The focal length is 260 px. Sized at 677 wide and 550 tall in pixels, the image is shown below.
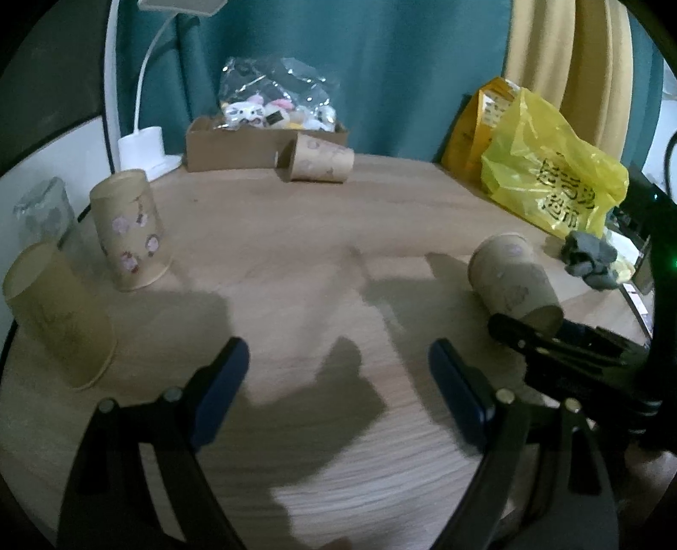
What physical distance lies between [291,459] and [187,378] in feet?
0.259

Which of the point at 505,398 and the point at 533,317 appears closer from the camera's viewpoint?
the point at 505,398

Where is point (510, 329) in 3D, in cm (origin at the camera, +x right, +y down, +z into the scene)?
(11.1, 3.5, 14.0)

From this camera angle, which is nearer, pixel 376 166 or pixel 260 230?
pixel 260 230

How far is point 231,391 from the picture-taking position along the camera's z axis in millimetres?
89

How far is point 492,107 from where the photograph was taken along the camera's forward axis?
0.404 m

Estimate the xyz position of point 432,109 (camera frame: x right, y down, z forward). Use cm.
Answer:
(20.0, -35.2, 45.2)

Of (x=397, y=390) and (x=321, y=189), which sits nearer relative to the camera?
(x=397, y=390)

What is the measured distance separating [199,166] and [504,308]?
429mm

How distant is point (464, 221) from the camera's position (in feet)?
1.138

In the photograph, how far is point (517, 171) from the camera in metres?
0.386

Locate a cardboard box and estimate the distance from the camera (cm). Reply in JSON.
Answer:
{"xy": [236, 147], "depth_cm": 33.6}

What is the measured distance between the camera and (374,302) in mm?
205

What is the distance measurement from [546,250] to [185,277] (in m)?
0.496

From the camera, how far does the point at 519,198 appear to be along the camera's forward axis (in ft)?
1.273

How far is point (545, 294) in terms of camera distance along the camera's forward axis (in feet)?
0.477

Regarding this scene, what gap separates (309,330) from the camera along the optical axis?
0.581ft

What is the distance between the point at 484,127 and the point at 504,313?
0.461m
